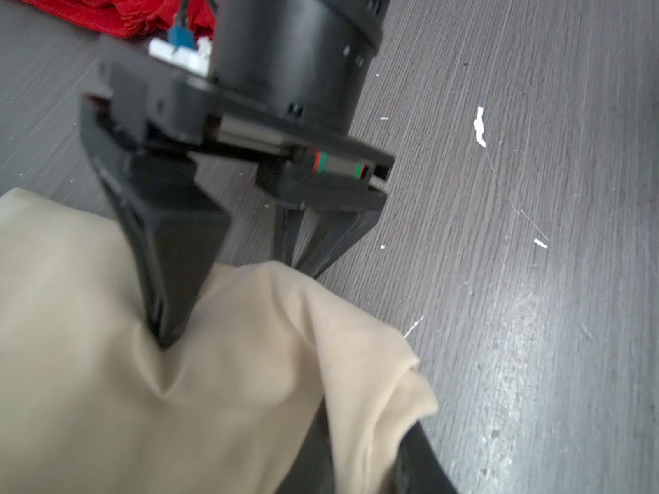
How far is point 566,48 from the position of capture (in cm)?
20.5

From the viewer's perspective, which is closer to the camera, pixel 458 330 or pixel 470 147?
pixel 458 330

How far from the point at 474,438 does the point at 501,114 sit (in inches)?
8.13

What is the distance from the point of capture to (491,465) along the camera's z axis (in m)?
0.14

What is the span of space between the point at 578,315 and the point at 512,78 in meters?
0.18

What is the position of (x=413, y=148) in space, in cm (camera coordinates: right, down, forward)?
(6.4, -7.0, 20.1)

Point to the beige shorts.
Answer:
(85, 364)

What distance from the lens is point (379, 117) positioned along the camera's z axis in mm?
215

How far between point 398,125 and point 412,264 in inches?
4.14

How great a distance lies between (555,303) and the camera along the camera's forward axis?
15.3cm

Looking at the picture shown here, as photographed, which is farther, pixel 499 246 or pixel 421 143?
pixel 421 143

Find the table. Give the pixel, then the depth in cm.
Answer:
(556,299), 15.3 cm

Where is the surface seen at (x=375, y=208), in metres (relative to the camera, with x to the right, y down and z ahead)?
(0.025, -0.019, 0.141)

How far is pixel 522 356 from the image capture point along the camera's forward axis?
14.9 cm

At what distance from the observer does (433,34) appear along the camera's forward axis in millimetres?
233

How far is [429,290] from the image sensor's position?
169mm

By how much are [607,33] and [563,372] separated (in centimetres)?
26.5

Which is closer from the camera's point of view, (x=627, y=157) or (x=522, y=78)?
(x=627, y=157)

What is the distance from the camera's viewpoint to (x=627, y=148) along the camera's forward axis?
0.563ft
